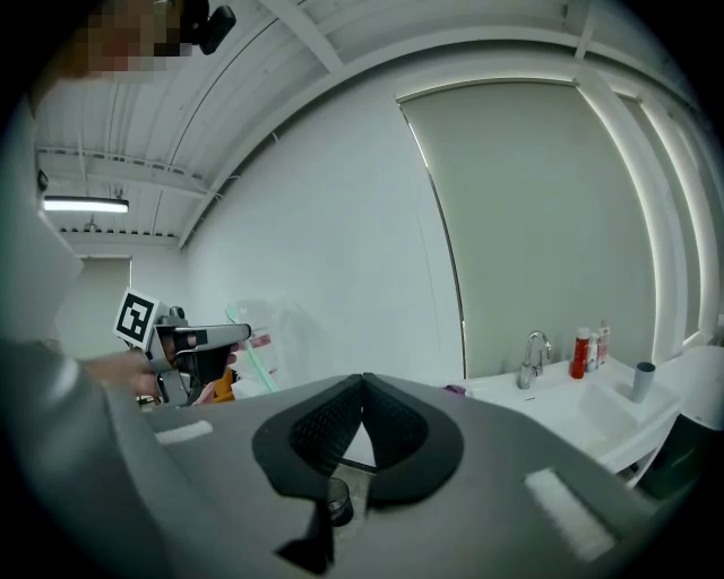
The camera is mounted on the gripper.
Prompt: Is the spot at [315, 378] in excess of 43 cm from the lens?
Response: yep

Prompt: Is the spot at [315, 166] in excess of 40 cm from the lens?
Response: yep

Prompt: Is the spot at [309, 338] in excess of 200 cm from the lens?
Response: nope

